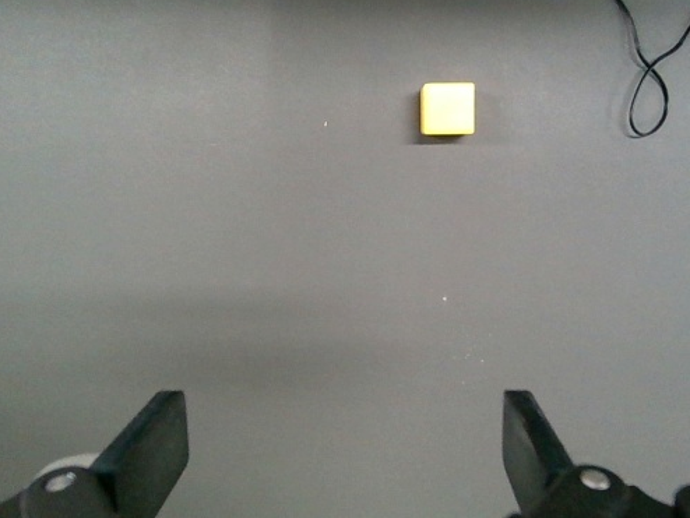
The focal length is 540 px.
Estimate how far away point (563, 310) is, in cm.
61.4
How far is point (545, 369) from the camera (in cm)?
62.4
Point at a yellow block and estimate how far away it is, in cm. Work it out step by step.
Pixel: (447, 104)
Edge pixels: (421, 108), (474, 108)
Apparent size = 474 − 421 = 53 px
Real size ≈ 5.3 cm
Depth = focal length × real size / apparent size = 540 × 5.3 / 53 = 54.0 cm
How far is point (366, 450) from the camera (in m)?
0.642
